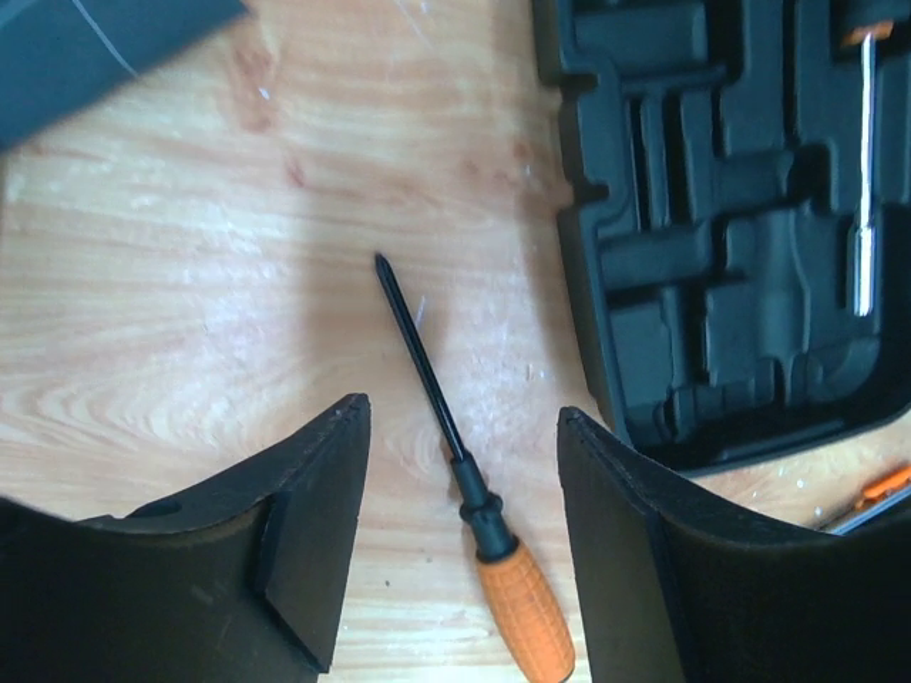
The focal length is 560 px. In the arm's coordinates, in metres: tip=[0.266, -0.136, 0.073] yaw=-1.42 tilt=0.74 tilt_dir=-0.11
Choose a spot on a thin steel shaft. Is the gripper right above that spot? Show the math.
Thin steel shaft: pixel (385, 271)
Spot straight below the gripper: (427, 370)
Offset right in the image ≈ -0.016 m
Offset up in the image ≈ 0.036 m
Image right, in the arm's axes = (cos(yaw), sin(yaw)) = (cos(-1.42), sin(-1.42)) = (0.150, -0.989)
Image up, in the arm's axes = (-sin(yaw), cos(yaw)) = (0.989, 0.150)
Move = offset right * image right + offset up * image up = -0.016 * (0.150, -0.989) + 0.036 * (0.989, 0.150) = (0.033, 0.021) m
Target = tip + move = (0.266, -0.136) + (0.033, 0.021) = (0.299, -0.115) m
Length of the move = sqrt(0.033^2 + 0.021^2) = 0.039 m
Lined up (within 0.02 m)? 0.039 >= 0.02, so no
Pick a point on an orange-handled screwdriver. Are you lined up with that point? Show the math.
Orange-handled screwdriver: pixel (530, 619)
Spot straight below the gripper: (427, 370)
Offset right in the image ≈ 0.040 m
Offset up in the image ≈ -0.099 m
Image right, in the arm's axes = (cos(yaw), sin(yaw)) = (cos(-1.42), sin(-1.42)) = (0.150, -0.989)
Image up, in the arm's axes = (-sin(yaw), cos(yaw)) = (0.989, 0.150)
Move = offset right * image right + offset up * image up = 0.040 * (0.150, -0.989) + (-0.099) * (0.989, 0.150) = (-0.092, -0.054) m
Target = tip + move = (0.266, -0.136) + (-0.092, -0.054) = (0.174, -0.190) m
Length of the move = sqrt((-0.092)^2 + (-0.054)^2) = 0.107 m
Lined up (within 0.02 m)? 0.107 >= 0.02, so no
